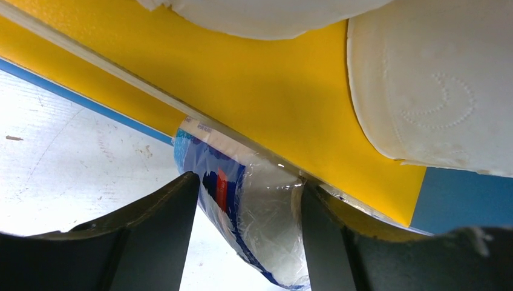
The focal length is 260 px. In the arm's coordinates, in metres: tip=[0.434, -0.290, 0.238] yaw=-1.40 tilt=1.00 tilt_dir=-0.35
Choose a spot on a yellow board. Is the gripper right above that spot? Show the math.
Yellow board: at (242, 103)
Spot straight below the gripper: (246, 178)
Error right in the picture ≈ -0.038 m
Error up in the picture ≈ 0.036 m
Picture right, in the arm's axes = (cos(yaw), sin(yaw)) = (cos(-1.40), sin(-1.40)) = (0.170, -0.985)
Picture up, in the arm's axes = (-sin(yaw), cos(yaw)) = (0.985, 0.170)
Move = error right × picture right + error up × picture up = -0.038 × (0.170, -0.985) + 0.036 × (0.985, 0.170) = (0.029, 0.044) m
New position = tip + move = (0.434, -0.290) + (0.029, 0.044) = (0.463, -0.246) m
Length of the move = √(0.029² + 0.044²) = 0.053 m
Lined up (within 0.02 m)? 0.053 ≥ 0.02, so no
